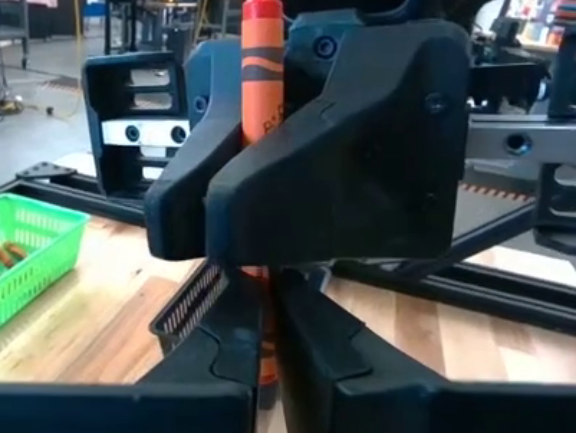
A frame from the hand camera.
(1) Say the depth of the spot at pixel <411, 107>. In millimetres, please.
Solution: 116 millimetres.
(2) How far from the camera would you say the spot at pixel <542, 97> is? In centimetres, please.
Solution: 13.6 centimetres.
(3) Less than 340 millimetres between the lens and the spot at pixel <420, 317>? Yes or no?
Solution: No.
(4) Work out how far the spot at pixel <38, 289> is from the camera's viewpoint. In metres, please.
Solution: 0.412 metres.
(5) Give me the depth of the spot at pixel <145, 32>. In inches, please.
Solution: 218.9 inches.
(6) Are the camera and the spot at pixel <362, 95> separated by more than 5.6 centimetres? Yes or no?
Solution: Yes.
